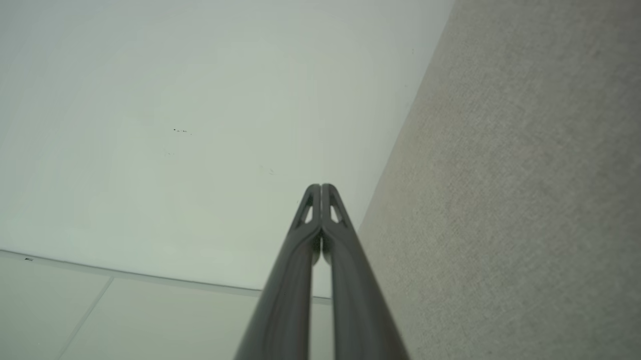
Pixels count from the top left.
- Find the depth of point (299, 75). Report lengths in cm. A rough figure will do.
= 56
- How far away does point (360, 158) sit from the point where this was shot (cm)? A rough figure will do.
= 67
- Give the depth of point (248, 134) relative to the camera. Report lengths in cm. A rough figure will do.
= 65
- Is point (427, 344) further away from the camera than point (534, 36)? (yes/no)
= Yes
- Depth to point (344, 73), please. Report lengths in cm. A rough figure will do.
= 55
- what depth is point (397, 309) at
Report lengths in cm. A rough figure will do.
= 31
